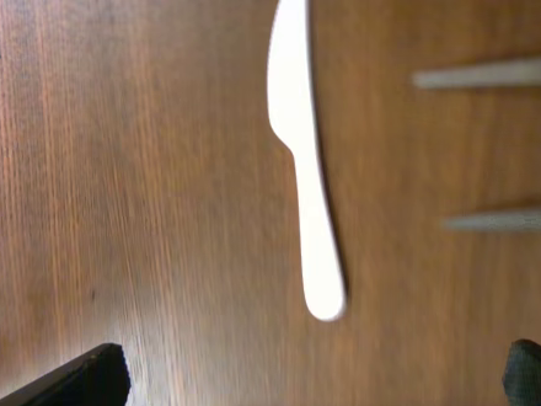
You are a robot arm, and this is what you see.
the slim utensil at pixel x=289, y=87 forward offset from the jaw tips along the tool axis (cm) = 14.9
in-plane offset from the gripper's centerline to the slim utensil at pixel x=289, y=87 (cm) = left by 1.5; up by 4.3
